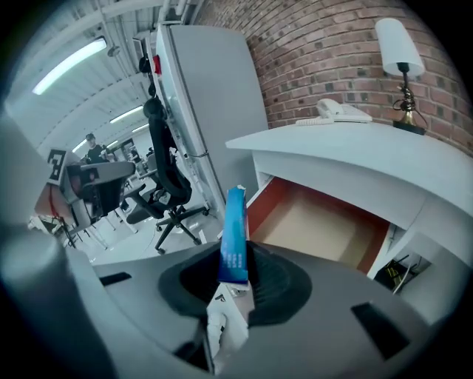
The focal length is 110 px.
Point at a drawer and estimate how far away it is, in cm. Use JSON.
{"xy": [325, 221], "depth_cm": 23.3}
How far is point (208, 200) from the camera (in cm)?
108.0
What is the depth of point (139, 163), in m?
3.830
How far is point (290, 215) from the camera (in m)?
0.302
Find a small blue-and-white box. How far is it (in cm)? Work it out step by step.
Location: (235, 232)
Edge pixels: (221, 238), (247, 237)
Size in the image = sqrt((247 - 221)^2 + (238 - 237)^2) = 26 px
Actual size: about 2.4 cm
Distance from the camera = focal length * actual size / size in the image = 110 * 2.4 / 26 = 10.2 cm
